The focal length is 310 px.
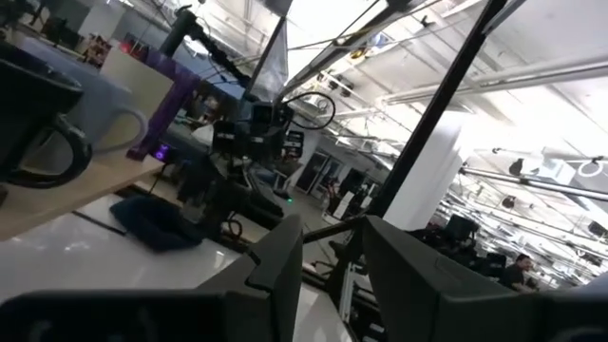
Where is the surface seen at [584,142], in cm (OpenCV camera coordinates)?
(308.2, -34.3, 337.1)

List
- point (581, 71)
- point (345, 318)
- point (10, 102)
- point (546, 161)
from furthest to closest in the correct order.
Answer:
1. point (546, 161)
2. point (581, 71)
3. point (345, 318)
4. point (10, 102)

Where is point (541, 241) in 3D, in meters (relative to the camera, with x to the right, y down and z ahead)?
(3.379, 0.974, 4.368)

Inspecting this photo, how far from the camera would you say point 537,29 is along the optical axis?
2602 millimetres

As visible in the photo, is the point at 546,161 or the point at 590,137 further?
the point at 546,161

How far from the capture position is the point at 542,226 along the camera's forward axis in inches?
172.12

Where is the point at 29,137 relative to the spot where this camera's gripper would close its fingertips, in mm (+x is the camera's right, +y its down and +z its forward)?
(-195, -43, 93)

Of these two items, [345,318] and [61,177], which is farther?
[345,318]

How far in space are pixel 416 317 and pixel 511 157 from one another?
5.07 metres

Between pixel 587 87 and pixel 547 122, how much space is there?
0.69 meters

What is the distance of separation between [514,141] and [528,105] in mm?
717

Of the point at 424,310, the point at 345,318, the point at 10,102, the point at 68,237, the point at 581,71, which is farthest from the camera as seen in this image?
the point at 581,71

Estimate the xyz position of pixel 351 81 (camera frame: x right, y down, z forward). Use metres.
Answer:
(0.734, -1.501, 4.977)

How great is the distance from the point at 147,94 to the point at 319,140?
4692mm

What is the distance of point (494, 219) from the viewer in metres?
4.77

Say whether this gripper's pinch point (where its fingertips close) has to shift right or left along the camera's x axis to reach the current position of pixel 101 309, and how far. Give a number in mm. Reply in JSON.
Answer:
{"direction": "left", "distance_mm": 34}

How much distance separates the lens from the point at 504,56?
3.09 metres

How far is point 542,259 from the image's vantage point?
14.318ft

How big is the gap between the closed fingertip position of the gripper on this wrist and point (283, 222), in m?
0.02

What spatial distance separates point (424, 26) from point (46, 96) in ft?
12.28

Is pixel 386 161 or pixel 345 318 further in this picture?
pixel 386 161

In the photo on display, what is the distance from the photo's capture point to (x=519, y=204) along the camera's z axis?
15.052 ft

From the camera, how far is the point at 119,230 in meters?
0.44

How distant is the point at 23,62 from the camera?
0.758 feet

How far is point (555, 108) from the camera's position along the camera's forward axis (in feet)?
10.58

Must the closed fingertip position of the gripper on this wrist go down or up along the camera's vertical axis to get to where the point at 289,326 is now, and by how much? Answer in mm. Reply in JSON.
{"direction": "down", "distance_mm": 20}

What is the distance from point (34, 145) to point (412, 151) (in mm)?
690
